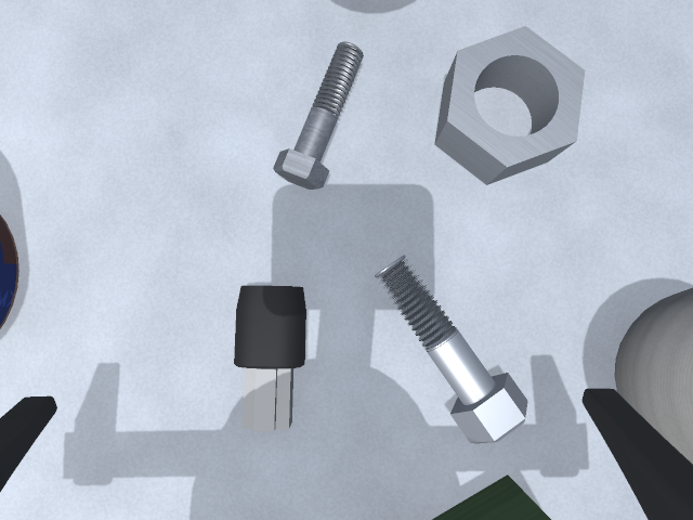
* **camera-to-plug at (270, 352) distance (centimeters):** 11.3
* **depth to pixel (237, 467) (centimeters):** 12.3
* **the nut at (526, 79) depth (centimeters):** 12.5
* **lens-to-bolt at (475, 389) distance (centimeters):** 11.2
* **pixel (531, 452) z-depth (centimeters):** 12.3
* **camera range to pixel (537, 449) (centimeters):** 12.3
